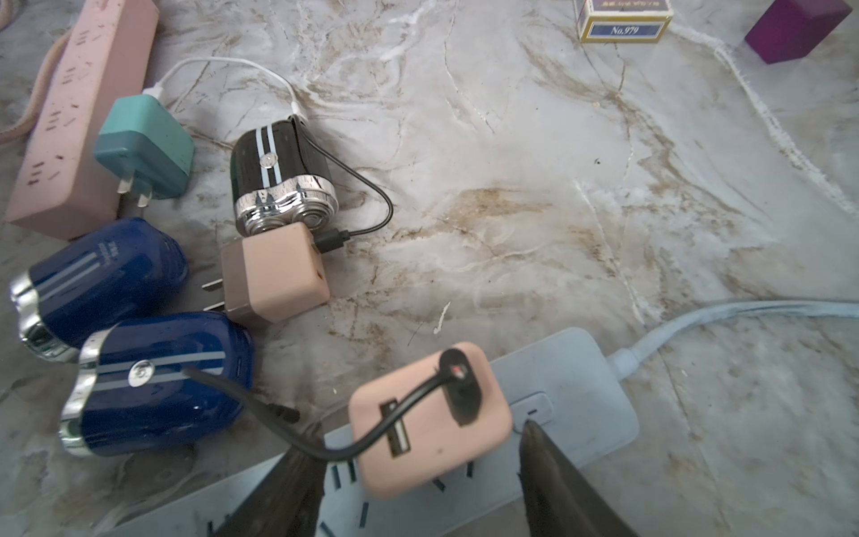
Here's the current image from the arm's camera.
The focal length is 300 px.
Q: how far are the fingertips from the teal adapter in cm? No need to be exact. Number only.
22
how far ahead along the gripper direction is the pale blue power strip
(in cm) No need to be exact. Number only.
3
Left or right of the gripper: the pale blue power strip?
right
